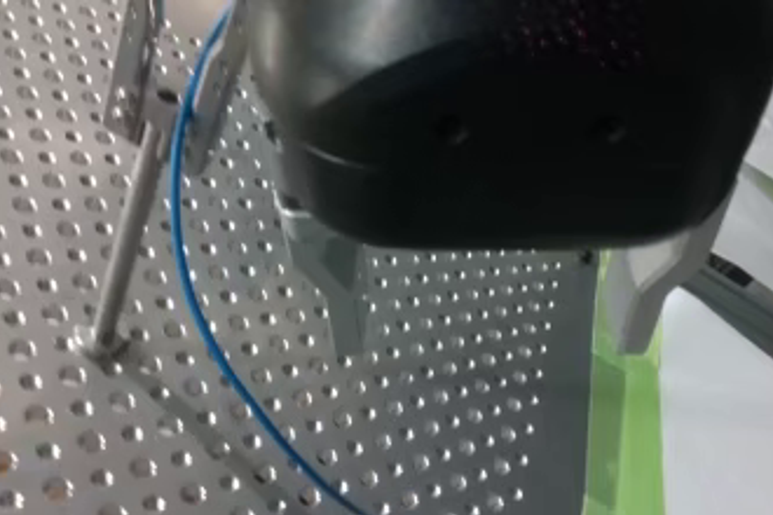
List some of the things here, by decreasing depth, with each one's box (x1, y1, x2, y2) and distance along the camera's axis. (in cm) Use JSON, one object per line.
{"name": "metal post", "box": [75, 122, 169, 358], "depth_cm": 27.6}
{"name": "metal bracket", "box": [103, 0, 164, 145], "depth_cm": 19.7}
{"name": "metal bracket", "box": [185, 0, 248, 173], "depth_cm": 19.5}

